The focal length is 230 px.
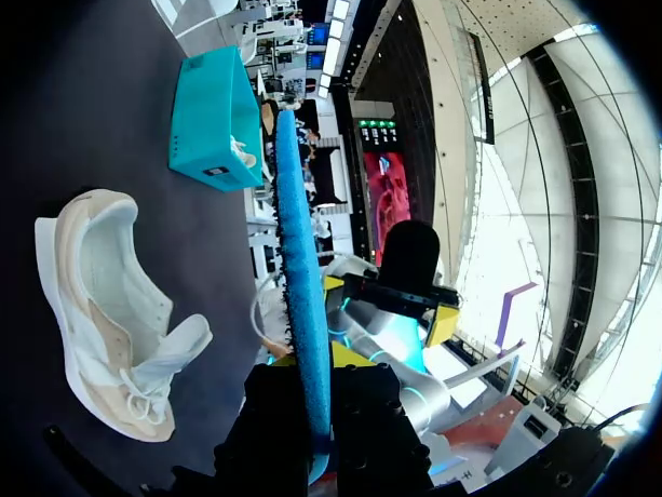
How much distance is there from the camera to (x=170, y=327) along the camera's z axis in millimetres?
308

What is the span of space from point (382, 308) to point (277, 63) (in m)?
5.641

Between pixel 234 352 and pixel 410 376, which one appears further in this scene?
pixel 234 352

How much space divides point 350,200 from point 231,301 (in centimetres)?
638.7

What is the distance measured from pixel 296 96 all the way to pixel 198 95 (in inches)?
251.86

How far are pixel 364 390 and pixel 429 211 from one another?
6503 mm

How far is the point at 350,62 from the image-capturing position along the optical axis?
5.588 metres

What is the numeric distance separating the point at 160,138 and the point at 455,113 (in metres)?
6.229

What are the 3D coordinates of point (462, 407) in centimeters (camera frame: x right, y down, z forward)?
(170.8, 201.8, 202.9)

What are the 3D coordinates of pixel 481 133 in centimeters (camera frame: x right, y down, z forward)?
(371.7, -286.6, 422.8)

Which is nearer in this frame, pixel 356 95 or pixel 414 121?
pixel 414 121

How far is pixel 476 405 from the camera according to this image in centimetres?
199.2

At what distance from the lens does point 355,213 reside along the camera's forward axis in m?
6.863

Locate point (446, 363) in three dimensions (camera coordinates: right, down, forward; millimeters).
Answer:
(1939, 1897, 3109)

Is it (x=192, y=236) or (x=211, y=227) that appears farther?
(x=211, y=227)

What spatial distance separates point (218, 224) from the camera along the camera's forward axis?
0.635 m

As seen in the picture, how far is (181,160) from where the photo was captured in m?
0.349

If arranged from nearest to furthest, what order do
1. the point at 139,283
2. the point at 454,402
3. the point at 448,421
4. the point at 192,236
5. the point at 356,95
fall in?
1. the point at 139,283
2. the point at 192,236
3. the point at 448,421
4. the point at 454,402
5. the point at 356,95

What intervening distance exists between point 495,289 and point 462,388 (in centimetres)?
273.4

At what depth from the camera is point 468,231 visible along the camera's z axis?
5.033 m

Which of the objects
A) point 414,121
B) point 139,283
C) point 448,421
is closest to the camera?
point 139,283

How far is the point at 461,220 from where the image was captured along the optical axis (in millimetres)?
5240

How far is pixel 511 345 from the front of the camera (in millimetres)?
1742
